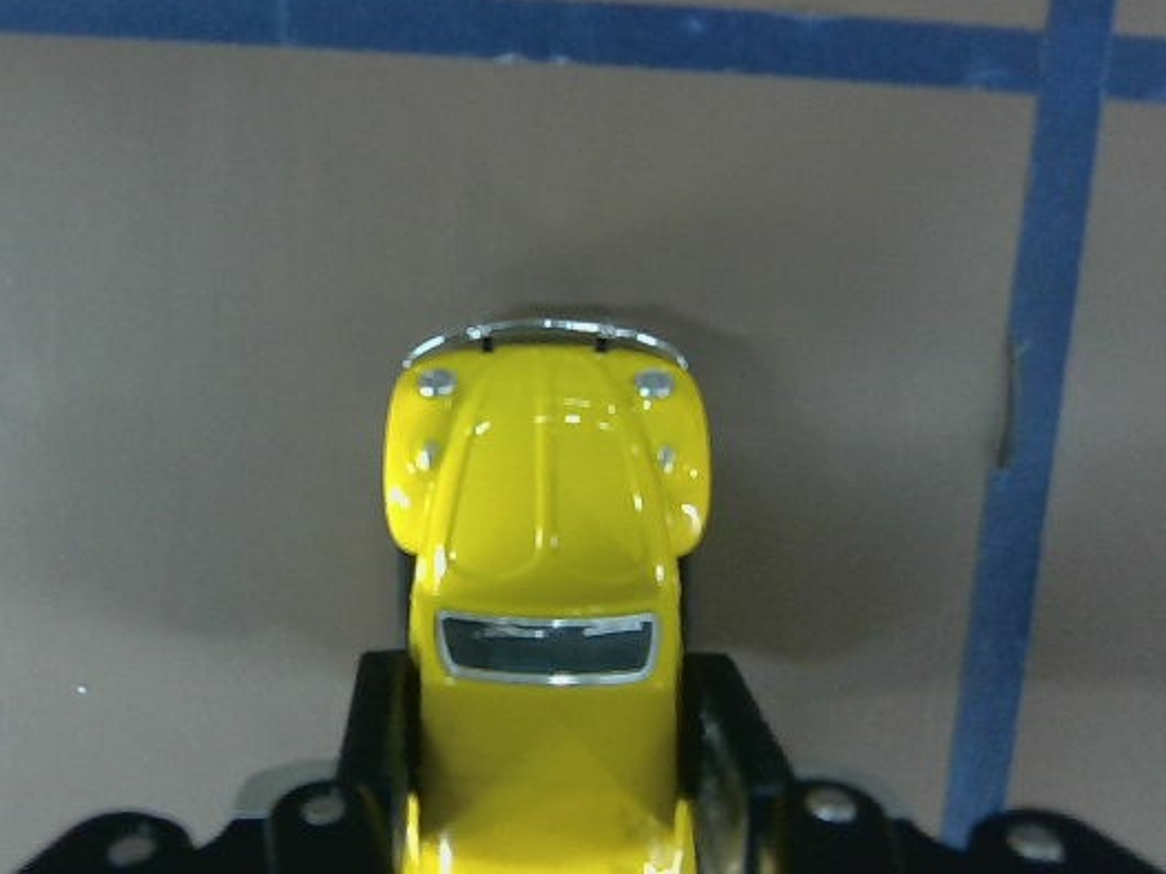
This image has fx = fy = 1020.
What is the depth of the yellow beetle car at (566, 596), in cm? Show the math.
Actual size ≈ 3.7 cm
Edge pixels: (410, 596), (680, 596)
Apparent size = 680 − 410 = 270 px
Depth = focal length × actual size / apparent size = 1020 × 3.7 / 270 = 14.0 cm
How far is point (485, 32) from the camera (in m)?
0.164
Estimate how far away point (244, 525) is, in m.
0.176
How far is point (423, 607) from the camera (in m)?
0.141
